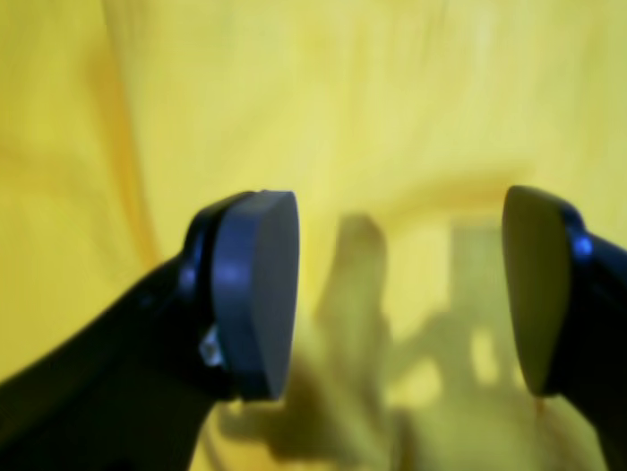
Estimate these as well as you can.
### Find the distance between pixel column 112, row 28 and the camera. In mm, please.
It's 218 millimetres away.

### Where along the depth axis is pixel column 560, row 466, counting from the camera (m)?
Depth: 0.17 metres.

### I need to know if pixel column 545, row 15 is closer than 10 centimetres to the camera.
No.

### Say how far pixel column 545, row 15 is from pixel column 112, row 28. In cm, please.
Straight line: 18 centimetres.

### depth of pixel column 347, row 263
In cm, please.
It's 19 centimetres away.

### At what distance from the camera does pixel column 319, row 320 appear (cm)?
Looks like 19 centimetres.

